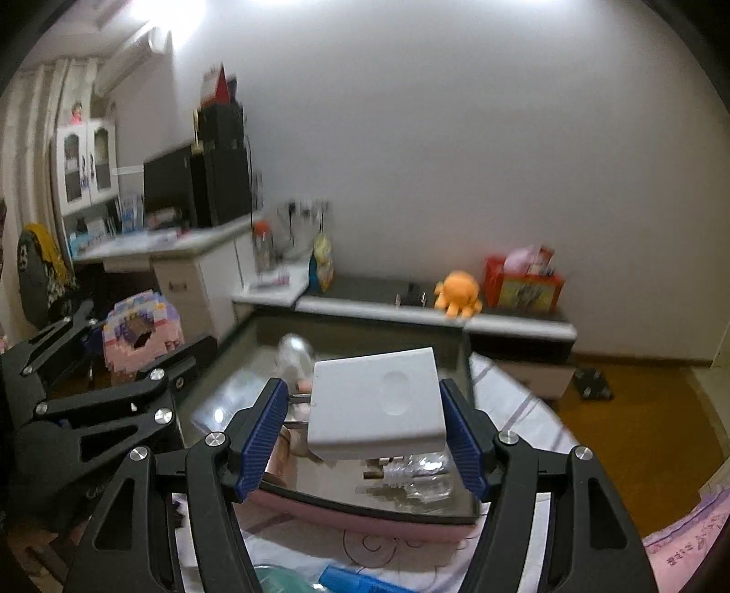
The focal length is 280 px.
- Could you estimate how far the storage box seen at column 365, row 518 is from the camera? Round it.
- 15 centimeters, roughly.
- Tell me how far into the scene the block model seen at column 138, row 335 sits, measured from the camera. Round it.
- The camera is 12 centimeters from the block model seen at column 138, row 335.
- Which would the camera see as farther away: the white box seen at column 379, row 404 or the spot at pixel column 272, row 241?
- The spot at pixel column 272, row 241.
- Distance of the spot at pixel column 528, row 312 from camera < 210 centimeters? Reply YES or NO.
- YES.
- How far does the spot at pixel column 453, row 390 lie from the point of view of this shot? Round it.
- That's 10 centimeters.
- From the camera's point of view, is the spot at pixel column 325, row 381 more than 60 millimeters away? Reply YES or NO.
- YES.
